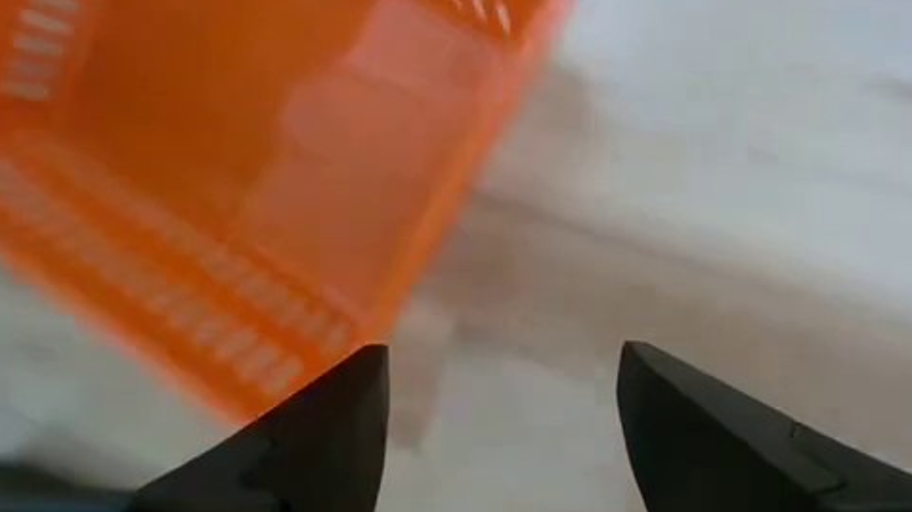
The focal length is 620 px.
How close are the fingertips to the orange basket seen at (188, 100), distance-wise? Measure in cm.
Roughly 14.4 centimeters.
